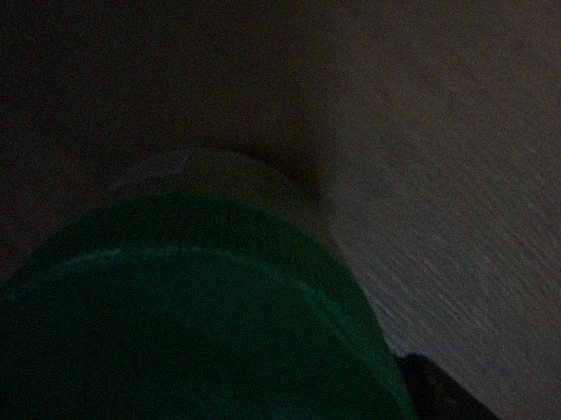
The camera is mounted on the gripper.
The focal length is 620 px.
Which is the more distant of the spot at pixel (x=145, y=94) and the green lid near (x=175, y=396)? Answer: Seen from the camera, of the spot at pixel (x=145, y=94) and the green lid near (x=175, y=396) the further one is the spot at pixel (x=145, y=94).
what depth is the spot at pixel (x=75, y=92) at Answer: The spot at pixel (x=75, y=92) appears at a camera distance of 147 millimeters.
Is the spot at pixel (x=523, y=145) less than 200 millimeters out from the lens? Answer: yes
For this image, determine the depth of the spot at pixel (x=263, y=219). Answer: The spot at pixel (x=263, y=219) appears at a camera distance of 87 millimeters.
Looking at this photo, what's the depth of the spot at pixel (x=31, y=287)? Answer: The image puts the spot at pixel (x=31, y=287) at a depth of 66 millimeters.
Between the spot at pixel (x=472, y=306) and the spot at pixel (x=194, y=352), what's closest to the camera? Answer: When the spot at pixel (x=472, y=306) and the spot at pixel (x=194, y=352) are compared by distance to the camera, the closer is the spot at pixel (x=194, y=352).
